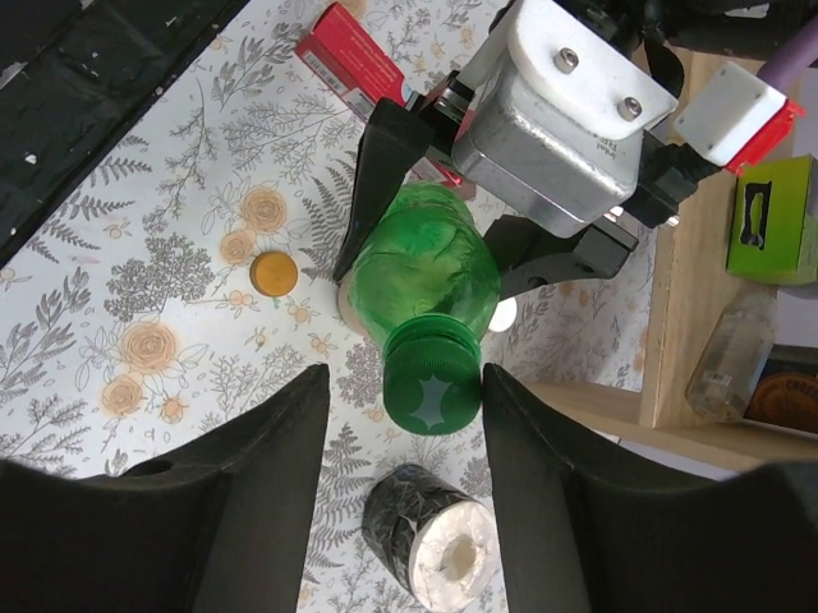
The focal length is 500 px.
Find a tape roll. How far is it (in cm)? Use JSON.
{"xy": [430, 533], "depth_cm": 42.8}
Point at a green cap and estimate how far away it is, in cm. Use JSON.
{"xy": [432, 351], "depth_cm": 14.4}
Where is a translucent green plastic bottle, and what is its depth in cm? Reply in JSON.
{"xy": [424, 277], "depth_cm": 18.3}
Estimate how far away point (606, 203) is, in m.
0.122
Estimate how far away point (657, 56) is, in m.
0.188
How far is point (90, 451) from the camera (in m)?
0.378
